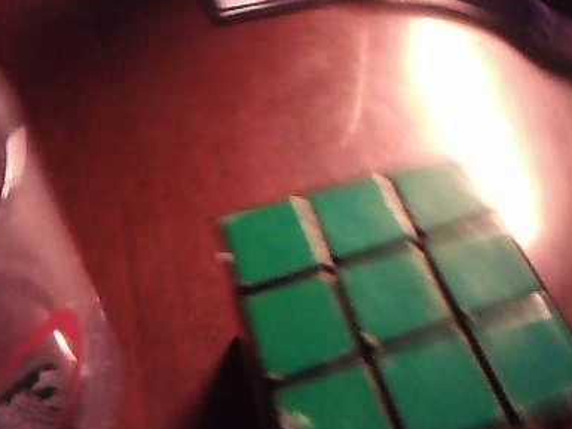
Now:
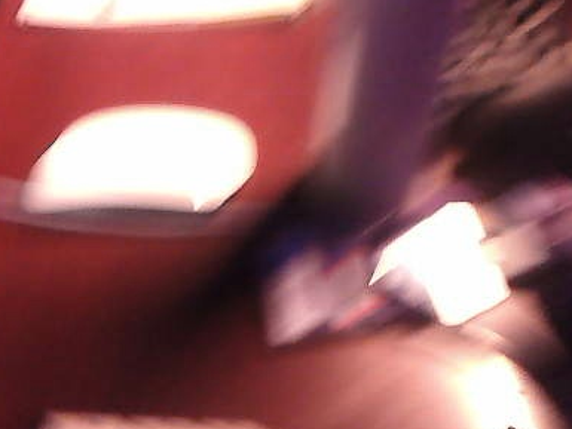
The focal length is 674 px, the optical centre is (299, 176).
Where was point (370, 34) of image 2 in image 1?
out of view
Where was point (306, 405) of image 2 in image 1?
[264, 69]
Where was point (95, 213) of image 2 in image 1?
out of view
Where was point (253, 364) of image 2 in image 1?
[197, 38]
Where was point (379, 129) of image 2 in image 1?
out of view
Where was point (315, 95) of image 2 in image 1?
out of view
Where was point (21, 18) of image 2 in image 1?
out of view
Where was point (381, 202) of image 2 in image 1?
out of view
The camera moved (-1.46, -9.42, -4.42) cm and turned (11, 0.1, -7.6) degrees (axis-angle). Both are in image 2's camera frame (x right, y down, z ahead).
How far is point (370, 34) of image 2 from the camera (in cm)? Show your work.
Match in image 1: out of view, so can't triangulate
Estimated depth: about 30.0 cm
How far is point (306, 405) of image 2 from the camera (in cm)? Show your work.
Match in image 1: (264, 69)
Lens distortion: small
Without the rotation = (264, 69) rotated by (-11, -0.1, 7.6) degrees = (269, 195)
Shift in y = 195 - 405 = -210 px
Pixels from centre = 195 - 176 = 19 px
Depth = (focal length * move down - pixels from centre * move ahead) / shift = (674 * (-9.42) - 19 * (-4.42)) / (-210) = (-6349.08 - (-83.98)) / (-210) = -6265.1 / (-210) = 29.8 cm
